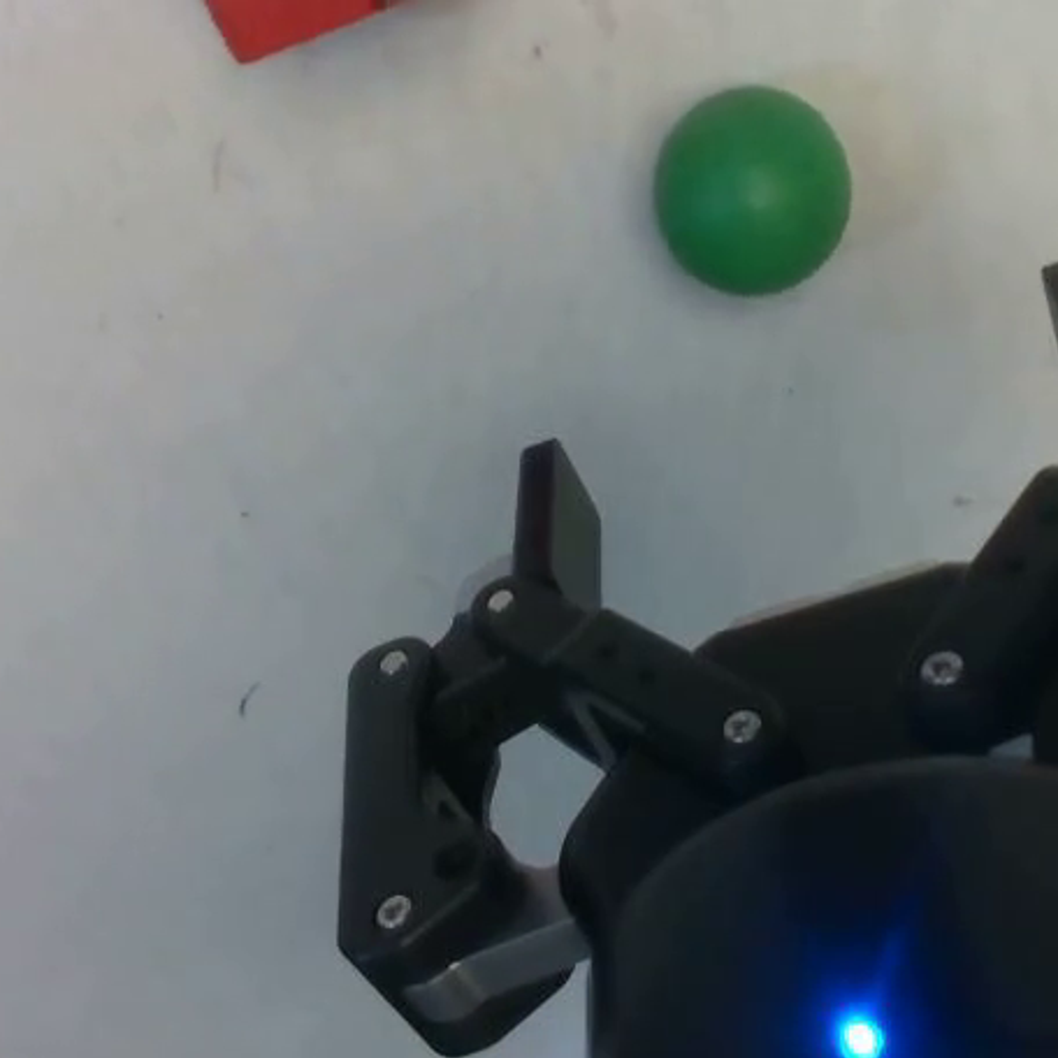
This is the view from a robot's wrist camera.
- Do you know how wide the green ball is in cm? Roughly is fine.
- Approx. 4 cm
